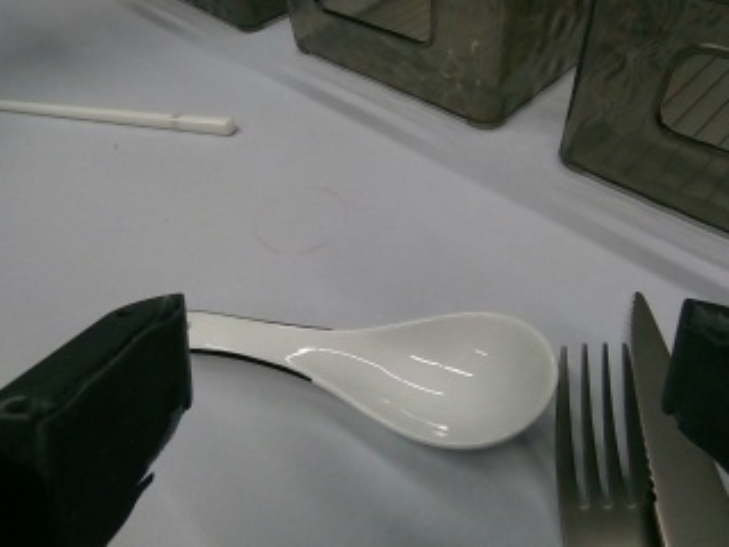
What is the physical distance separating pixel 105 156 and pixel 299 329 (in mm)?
166

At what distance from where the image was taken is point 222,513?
137 millimetres

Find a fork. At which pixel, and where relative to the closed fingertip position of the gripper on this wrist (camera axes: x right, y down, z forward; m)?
[591, 456], offset (0.049, 0.040, 0.018)

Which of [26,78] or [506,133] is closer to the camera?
[506,133]

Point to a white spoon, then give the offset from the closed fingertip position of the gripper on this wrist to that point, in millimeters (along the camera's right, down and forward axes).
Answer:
[429, 372], offset (8, 21, 34)

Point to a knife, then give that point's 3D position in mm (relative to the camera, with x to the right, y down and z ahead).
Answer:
(670, 456), at (80, 48, 126)

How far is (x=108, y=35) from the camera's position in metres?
0.348

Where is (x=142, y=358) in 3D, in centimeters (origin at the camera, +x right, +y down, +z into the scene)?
(-3.2, 1.2, 7.1)

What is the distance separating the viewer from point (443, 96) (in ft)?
0.769

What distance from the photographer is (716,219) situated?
174mm

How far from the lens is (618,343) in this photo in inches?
6.02

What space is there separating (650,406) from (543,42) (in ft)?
0.540

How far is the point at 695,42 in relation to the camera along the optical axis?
0.146 metres

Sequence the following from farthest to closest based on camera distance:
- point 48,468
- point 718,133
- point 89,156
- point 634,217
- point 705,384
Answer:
1. point 89,156
2. point 718,133
3. point 634,217
4. point 705,384
5. point 48,468

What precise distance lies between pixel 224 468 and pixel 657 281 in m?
0.152

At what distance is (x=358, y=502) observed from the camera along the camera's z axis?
134mm

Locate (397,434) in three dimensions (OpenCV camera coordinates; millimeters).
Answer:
(10, 47, 145)

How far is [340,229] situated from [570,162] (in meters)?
0.100

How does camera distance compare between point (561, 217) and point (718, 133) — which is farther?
point (718, 133)

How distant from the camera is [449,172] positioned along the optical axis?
213mm
